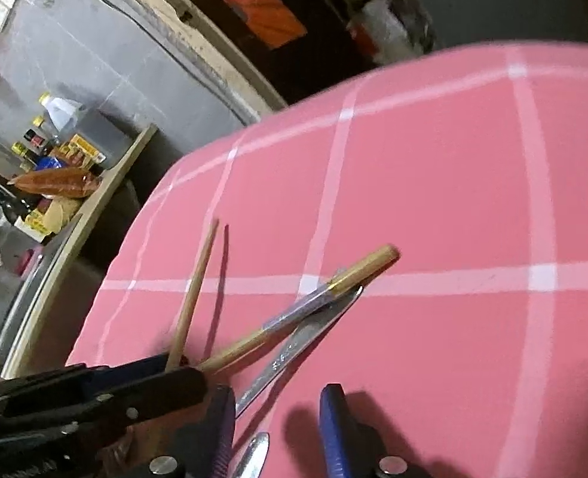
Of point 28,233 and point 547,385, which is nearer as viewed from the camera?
point 547,385

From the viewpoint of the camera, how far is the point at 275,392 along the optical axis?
0.419 feet

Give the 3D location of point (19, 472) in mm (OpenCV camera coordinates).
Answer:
(-88, 71, 74)

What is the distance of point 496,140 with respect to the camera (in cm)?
12.3

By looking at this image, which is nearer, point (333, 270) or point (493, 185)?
point (493, 185)

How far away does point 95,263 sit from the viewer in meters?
0.734

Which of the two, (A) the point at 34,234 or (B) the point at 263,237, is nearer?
(B) the point at 263,237

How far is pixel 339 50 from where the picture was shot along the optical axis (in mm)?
1289

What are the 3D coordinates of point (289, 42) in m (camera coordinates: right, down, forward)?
(-0.006, -0.742, 1.233)

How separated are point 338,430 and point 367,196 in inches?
3.91

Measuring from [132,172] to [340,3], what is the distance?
1.142 meters

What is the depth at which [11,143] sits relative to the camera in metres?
0.857

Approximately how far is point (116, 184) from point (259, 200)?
56.0cm

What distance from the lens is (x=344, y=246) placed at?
0.486ft

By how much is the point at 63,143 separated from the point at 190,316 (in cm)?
85.9

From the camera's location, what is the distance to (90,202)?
69.1cm

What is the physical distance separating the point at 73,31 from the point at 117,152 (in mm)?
298

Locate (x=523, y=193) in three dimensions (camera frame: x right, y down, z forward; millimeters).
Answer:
(77, -18, 105)

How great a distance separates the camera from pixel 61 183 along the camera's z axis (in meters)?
0.689

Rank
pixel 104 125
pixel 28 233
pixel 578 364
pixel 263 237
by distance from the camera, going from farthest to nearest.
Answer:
pixel 28 233
pixel 104 125
pixel 263 237
pixel 578 364

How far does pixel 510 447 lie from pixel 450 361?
0.031 meters

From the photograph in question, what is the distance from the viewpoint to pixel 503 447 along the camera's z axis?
0.067 metres

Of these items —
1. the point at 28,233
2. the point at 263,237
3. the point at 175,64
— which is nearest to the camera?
the point at 263,237
